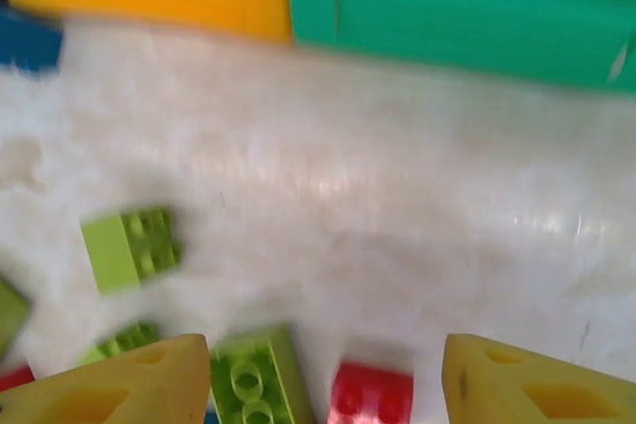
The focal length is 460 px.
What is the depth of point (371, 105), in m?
0.189
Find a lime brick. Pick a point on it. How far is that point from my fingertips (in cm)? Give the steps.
Where the fingertips would meet: pixel (327, 356), depth: about 9.3 cm
Lime brick: pixel (260, 399), depth: about 18.2 cm
Forward = object depth - fingertip depth = 18.2 - 9.3 = 8.9 cm
Right of the fingertips: about -2.6 cm
Down from the fingertips: about 5.1 cm
Straight-line distance = sqrt(forward^2 + right^2 + down^2) = sqrt(8.9^2 + (-2.6)^2 + 5.1^2) = 10.6 cm
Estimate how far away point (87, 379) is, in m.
0.071
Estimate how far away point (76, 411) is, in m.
0.070
